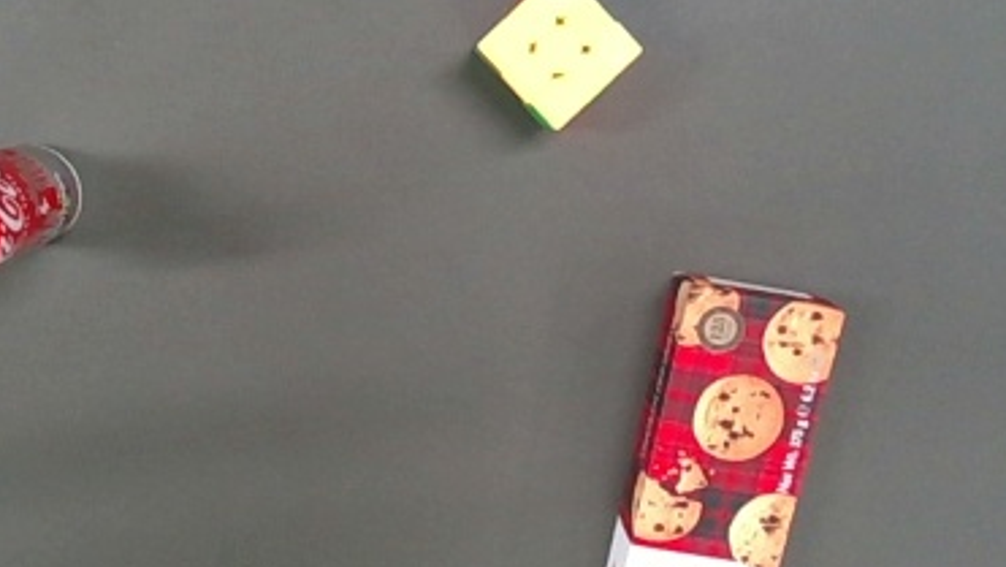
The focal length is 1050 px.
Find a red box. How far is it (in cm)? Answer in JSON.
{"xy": [744, 367], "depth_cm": 54.4}
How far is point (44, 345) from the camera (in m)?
0.571
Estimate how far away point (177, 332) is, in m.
0.572
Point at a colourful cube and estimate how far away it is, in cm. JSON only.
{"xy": [557, 50], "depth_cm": 48.9}
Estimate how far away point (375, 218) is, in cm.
56.3
